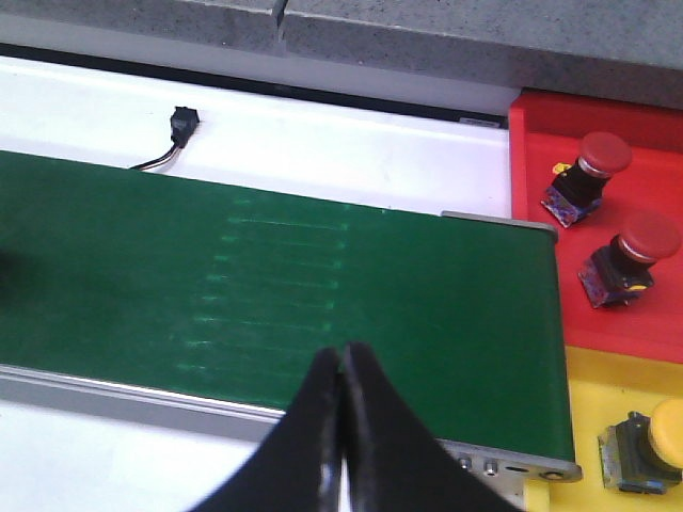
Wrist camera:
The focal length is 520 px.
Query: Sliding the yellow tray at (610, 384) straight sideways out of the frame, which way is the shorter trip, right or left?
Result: right
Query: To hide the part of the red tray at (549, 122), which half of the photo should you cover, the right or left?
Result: right
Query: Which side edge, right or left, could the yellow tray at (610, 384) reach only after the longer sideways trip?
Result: left
